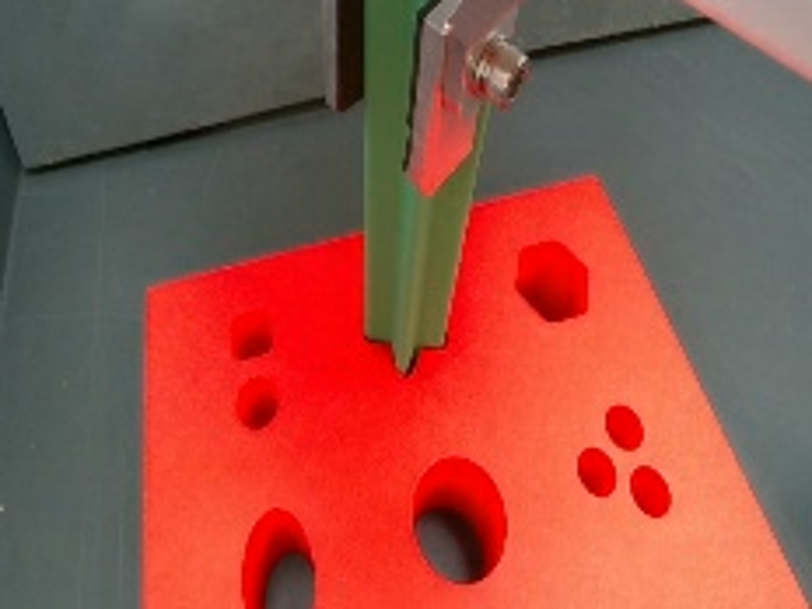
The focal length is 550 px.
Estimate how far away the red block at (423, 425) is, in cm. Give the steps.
Actual size ≈ 23.1 cm
Edge pixels: (148, 425), (715, 425)
Size in the image = 715 − 148 = 567 px
Depth = focal length × actual size / size in the image = 550 × 23.1 / 567 = 22.4 cm
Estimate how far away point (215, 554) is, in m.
0.201
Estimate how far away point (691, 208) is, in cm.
33.4
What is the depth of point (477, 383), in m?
0.231
